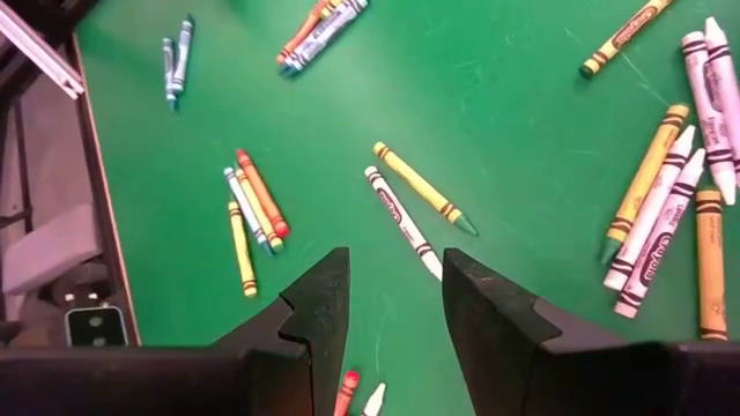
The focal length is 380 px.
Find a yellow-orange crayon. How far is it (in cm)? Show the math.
Location: (676, 113)
Endpoints: (602, 262), (681, 104)
Apparent size = √((681 − 602)² + (262 − 104)²) = 177 px
Physical size ≈ 9.1 cm
Distance from the camera = focal length × physical size / apparent size = 380 × 9.1 / 177 = 19.5 cm
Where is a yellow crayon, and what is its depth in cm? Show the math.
Location: (443, 206)
Endpoints: (375, 144), (475, 235)
Apparent size = √((475 − 375)² + (235 − 144)²) = 135 px
Physical size ≈ 9.1 cm
Distance from the camera = focal length × physical size / apparent size = 380 × 9.1 / 135 = 25.6 cm
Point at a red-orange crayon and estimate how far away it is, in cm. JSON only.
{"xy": [273, 214], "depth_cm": 28.6}
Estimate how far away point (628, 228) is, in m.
0.191
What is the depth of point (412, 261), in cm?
24.1
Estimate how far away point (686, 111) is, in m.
0.192
